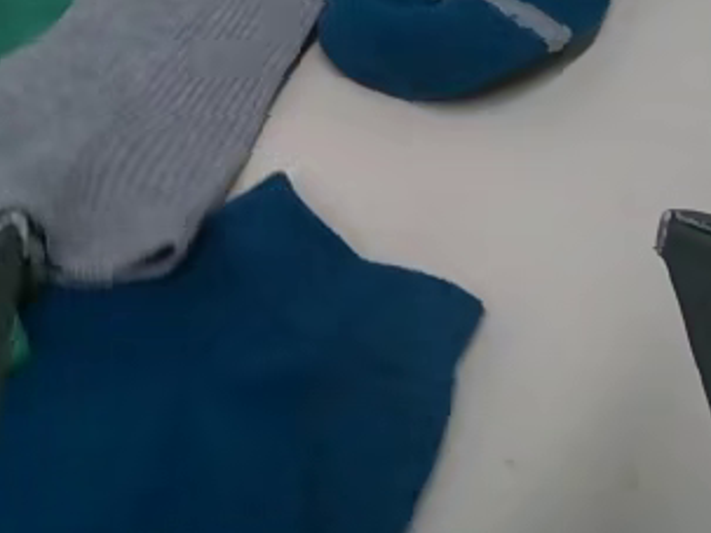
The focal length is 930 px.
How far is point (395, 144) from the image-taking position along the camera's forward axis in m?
0.240

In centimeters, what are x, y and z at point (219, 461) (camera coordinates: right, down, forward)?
(-2.5, 3.5, 17.1)

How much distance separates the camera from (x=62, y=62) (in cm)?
25.5

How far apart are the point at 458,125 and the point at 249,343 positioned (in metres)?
0.089

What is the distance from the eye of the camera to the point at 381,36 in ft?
0.789

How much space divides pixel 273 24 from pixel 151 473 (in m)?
0.145

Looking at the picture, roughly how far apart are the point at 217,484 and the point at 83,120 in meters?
0.113

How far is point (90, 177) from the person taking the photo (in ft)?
0.731

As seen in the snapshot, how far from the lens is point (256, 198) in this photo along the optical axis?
0.211 meters

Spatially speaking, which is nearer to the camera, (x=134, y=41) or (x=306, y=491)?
(x=306, y=491)

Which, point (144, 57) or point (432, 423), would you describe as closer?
point (432, 423)

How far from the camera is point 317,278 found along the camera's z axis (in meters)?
0.197

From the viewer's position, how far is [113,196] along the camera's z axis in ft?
0.722

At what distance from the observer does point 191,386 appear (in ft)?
0.602

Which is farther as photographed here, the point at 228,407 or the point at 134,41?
the point at 134,41

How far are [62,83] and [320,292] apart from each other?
107 millimetres

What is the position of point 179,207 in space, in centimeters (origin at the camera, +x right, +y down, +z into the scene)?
(-4.1, -1.4, 21.7)

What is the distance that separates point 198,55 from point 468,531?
5.98 inches

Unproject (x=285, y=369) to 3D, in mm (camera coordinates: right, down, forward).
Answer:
(-14, 19, 182)

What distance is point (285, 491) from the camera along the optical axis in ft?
0.548

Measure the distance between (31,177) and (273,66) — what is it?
2.98 inches
